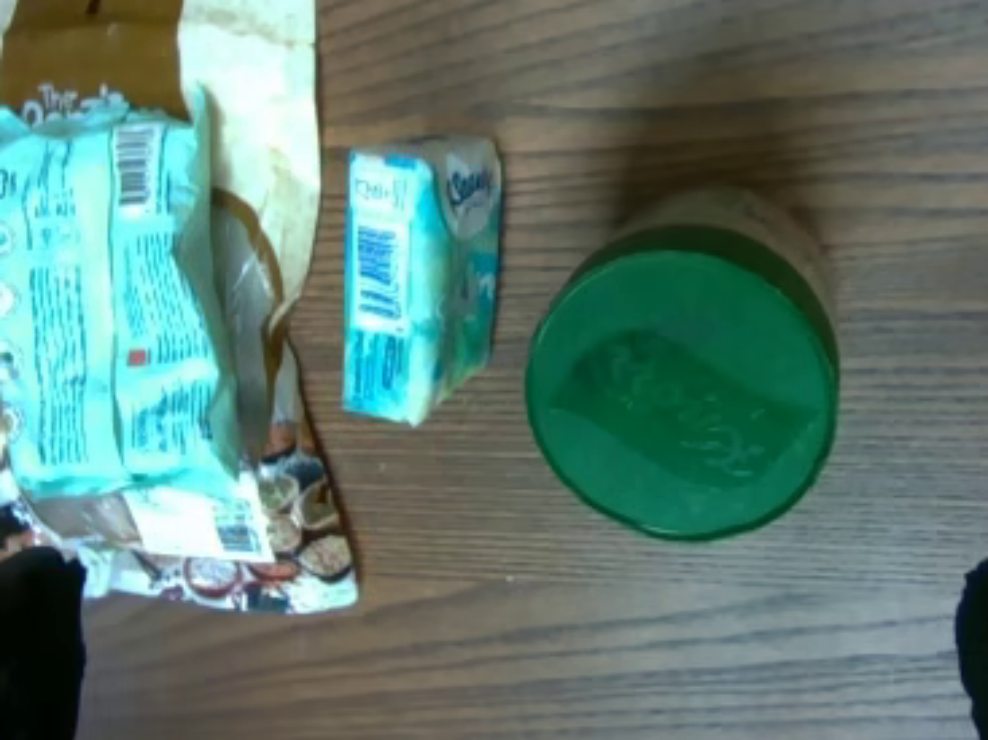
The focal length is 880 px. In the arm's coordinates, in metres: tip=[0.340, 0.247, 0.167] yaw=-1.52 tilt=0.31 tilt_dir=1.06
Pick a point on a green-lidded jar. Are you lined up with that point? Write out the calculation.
Green-lidded jar: pixel (685, 345)
Where the gripper would land: (657, 337)
Gap right in the image ≈ 0.006 m
Gap up in the image ≈ -0.001 m
Image right, in the arm's axes = (cos(yaw), sin(yaw)) = (cos(-1.52), sin(-1.52)) = (0.051, -0.999)
Image up, in the arm's axes = (-sin(yaw), cos(yaw)) = (0.999, 0.051)
Move = gap right × image right + gap up × image up = 0.006 × (0.051, -0.999) + (-0.001) × (0.999, 0.051) = (-0.001, -0.006) m
Goal = tip + move = (0.340, 0.247) + (-0.001, -0.006) = (0.339, 0.241) m
Length of the move = √((-0.001)² + (-0.006)²) = 0.006 m
Lined up (within 0.02 m)? 0.006 < 0.02, so yes
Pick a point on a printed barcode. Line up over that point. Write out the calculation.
Printed barcode: pixel (138, 135)
Where the gripper would land: (657, 337)
Gap right in the image ≈ -0.167 m
Gap up in the image ≈ 0.031 m
Image right, in the arm's axes = (cos(yaw), sin(yaw)) = (cos(-1.52), sin(-1.52)) = (0.051, -0.999)
Image up, in the arm's axes = (-sin(yaw), cos(yaw)) = (0.999, 0.051)
Move = gap right × image right + gap up × image up = -0.167 × (0.051, -0.999) + 0.031 × (0.999, 0.051) = (0.022, 0.168) m
Goal = tip + move = (0.340, 0.247) + (0.022, 0.168) = (0.362, 0.415) m
Length of the move = √(0.022² + 0.168²) = 0.169 m
Lined up already (within 0.02 m)? 0.169 ≥ 0.02, so no
